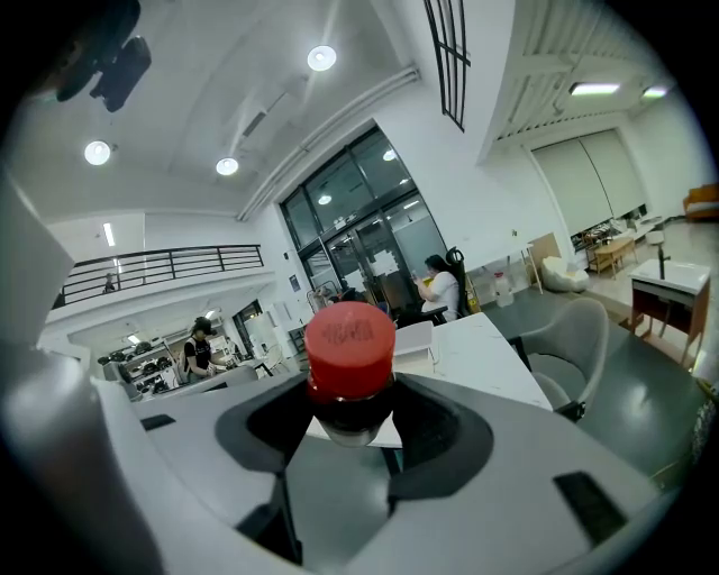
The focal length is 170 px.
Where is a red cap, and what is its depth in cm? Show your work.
Location: (349, 352)
Opposite edges: (307, 352), (393, 352)
Apparent size = 393 - 307 = 86 px
True size ≈ 5.3 cm
Depth = focal length · true size / apparent size = 170 · 5.3 / 86 = 10.5 cm
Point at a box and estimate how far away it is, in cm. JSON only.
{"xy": [419, 339], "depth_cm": 64.6}
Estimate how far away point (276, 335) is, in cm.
463.8
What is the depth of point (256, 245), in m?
4.78
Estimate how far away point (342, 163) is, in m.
3.65
